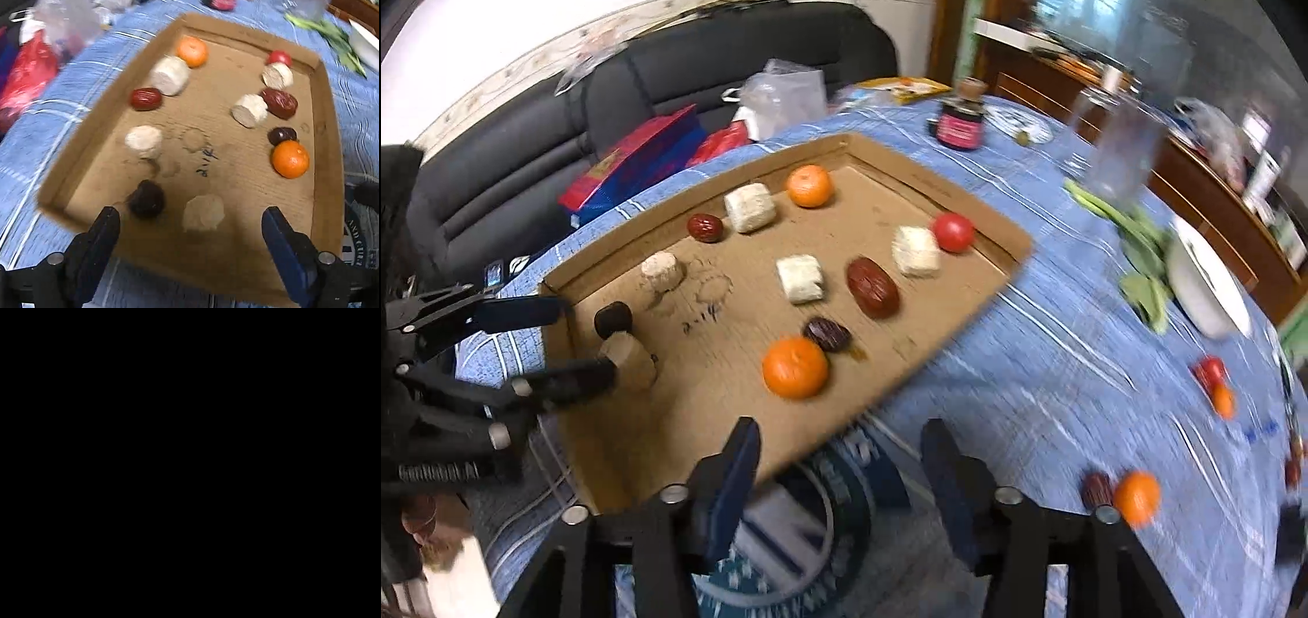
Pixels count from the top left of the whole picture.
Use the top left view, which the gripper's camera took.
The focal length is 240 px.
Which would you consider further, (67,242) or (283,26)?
(283,26)

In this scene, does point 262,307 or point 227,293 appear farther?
point 262,307

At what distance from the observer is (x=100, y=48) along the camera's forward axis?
0.885 ft

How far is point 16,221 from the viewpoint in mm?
137

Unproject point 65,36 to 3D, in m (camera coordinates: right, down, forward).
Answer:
(-0.363, -0.337, 0.558)

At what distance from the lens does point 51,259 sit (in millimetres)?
68

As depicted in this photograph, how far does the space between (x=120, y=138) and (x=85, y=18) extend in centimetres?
61.3

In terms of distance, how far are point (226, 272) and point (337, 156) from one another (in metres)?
0.137

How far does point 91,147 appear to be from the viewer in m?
0.181

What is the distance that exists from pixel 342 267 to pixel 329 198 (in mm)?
127

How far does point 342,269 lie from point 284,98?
0.195 meters

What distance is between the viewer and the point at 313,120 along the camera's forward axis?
248 millimetres

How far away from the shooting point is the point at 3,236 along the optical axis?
12.5cm

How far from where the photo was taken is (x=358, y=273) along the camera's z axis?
0.062m

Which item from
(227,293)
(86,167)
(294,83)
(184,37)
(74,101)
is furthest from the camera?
(184,37)

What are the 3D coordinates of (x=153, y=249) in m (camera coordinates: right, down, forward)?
(-0.025, 0.067, 0.155)

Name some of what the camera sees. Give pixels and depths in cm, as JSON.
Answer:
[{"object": "shallow brown cardboard tray", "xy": [327, 126], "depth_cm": 21.7}, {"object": "pale beige round fruit chunk", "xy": [204, 212], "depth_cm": 14.2}, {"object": "bright orange mandarin", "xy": [290, 158], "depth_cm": 18.4}, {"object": "small dark date", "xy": [282, 135], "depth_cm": 20.4}, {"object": "dark brown wrinkled date", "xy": [147, 198], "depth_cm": 15.5}]

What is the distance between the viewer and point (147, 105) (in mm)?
214
